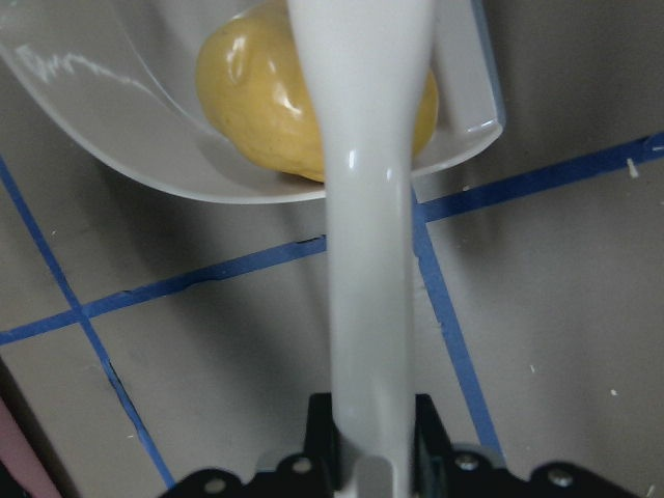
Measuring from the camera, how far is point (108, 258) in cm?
29.9

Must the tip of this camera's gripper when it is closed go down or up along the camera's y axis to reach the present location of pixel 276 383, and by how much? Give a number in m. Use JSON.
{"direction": "down", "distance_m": 0.022}

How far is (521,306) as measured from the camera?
22.7cm

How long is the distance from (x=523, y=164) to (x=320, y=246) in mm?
105

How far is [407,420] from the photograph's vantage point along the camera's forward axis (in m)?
0.132

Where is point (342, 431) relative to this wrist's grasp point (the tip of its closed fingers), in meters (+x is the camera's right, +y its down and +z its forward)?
(-0.010, -0.008, -0.028)

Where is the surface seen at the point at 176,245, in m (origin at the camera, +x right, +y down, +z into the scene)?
(-0.091, -0.003, 0.279)

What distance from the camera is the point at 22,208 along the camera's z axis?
1.009 feet

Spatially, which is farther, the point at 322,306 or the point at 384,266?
the point at 322,306

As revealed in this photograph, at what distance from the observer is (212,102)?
0.183 metres

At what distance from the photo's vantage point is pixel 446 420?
0.859 ft

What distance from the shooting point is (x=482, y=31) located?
0.192 m

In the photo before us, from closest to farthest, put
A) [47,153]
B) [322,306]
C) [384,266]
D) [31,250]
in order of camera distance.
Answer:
[384,266], [322,306], [47,153], [31,250]

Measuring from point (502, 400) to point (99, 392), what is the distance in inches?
10.85

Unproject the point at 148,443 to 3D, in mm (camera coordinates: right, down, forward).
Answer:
(-134, 140, 348)

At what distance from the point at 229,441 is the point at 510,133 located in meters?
0.256

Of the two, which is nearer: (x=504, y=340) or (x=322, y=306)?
(x=504, y=340)

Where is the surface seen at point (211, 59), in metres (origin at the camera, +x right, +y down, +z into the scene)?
(-0.044, -0.070, 0.175)

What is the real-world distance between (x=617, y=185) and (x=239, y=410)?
0.806 ft

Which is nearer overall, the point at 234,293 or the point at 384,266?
the point at 384,266

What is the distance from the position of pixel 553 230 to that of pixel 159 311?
229 millimetres

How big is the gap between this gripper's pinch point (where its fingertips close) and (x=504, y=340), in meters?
0.105

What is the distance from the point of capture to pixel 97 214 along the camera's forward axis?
0.290 metres

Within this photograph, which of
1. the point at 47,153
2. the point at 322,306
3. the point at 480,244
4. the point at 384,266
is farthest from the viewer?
the point at 47,153

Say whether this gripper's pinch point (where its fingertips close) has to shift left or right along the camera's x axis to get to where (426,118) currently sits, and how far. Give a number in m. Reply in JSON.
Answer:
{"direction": "right", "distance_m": 0.023}

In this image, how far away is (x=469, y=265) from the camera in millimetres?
228

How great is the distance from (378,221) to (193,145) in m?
0.134
